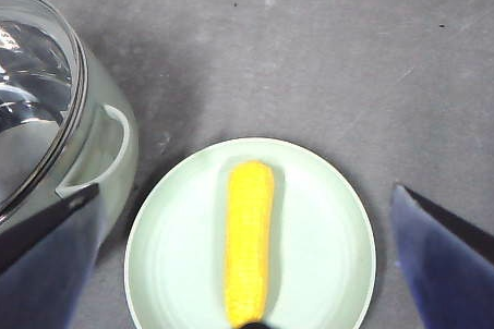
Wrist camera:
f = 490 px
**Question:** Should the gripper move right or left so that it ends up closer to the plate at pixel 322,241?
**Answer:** Right

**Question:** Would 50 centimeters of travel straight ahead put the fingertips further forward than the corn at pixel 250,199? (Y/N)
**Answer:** Y

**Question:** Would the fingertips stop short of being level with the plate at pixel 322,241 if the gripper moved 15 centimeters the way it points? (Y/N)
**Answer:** Y

